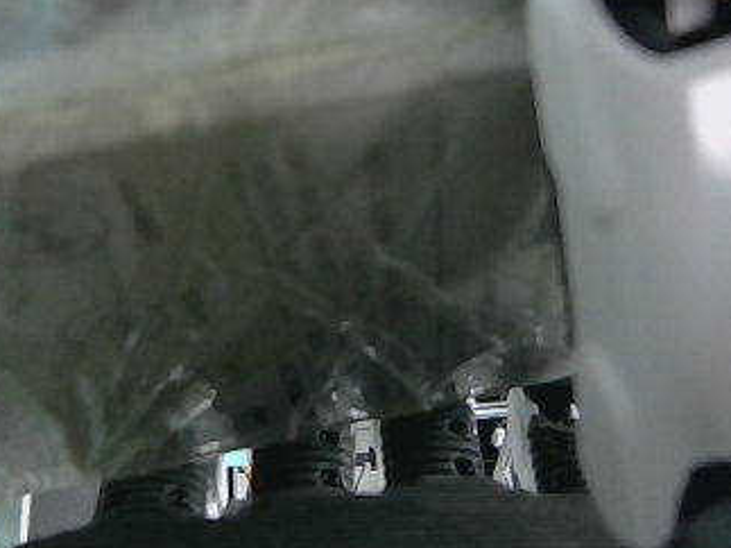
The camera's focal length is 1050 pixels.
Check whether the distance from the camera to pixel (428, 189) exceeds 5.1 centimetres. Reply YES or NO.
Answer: YES
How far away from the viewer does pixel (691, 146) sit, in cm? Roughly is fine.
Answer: 8
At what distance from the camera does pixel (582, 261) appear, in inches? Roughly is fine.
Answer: 4
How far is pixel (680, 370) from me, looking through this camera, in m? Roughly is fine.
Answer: 0.09
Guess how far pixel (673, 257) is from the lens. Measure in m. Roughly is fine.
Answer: 0.09
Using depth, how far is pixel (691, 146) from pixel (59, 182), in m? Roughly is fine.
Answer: 0.06
